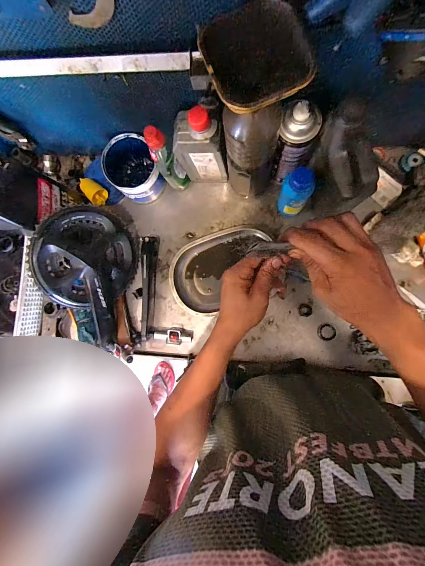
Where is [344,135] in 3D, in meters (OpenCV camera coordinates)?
(0.180, -0.201, 0.381)

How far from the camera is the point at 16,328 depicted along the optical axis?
1.792 feet

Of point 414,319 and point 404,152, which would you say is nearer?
point 414,319

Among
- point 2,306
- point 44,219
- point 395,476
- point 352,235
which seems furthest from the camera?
point 2,306

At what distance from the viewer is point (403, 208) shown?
469 millimetres

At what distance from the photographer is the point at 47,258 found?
1.570 feet

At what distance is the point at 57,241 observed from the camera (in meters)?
0.486

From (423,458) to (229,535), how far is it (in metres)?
0.164

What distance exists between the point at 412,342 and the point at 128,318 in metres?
0.481

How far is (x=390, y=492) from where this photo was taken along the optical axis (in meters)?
0.194

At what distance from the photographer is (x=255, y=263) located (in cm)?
37.2

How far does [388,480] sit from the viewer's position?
204mm

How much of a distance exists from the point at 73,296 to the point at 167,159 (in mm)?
305

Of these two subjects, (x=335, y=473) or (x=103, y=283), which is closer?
(x=335, y=473)

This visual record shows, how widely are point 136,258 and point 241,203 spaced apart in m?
0.248

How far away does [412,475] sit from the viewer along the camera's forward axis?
0.206 m

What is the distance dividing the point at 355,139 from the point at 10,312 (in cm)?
74.8

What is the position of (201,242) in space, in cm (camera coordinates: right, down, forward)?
(-2.2, -8.2, 55.6)

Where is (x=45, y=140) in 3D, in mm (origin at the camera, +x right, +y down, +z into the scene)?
(-336, -288, 562)

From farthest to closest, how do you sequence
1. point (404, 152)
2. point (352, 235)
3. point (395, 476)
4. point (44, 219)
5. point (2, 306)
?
point (2, 306) → point (404, 152) → point (44, 219) → point (352, 235) → point (395, 476)

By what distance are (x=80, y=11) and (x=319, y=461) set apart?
0.501m

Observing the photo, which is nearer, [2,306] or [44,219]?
[44,219]

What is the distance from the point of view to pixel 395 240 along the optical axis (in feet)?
1.591
